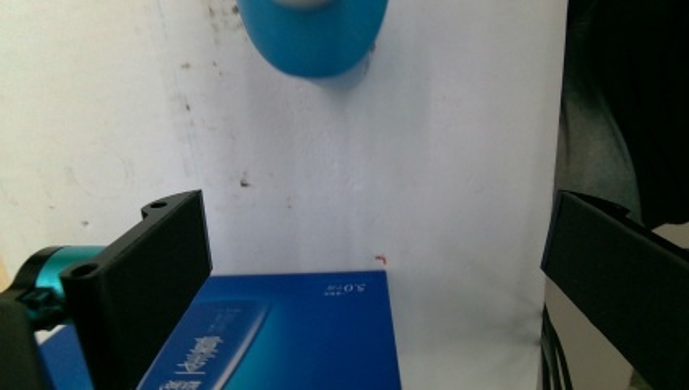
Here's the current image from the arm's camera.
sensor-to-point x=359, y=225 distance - 0.31 m.
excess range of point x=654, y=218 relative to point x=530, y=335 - 0.07 m.
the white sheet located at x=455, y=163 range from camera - 0.29 m.
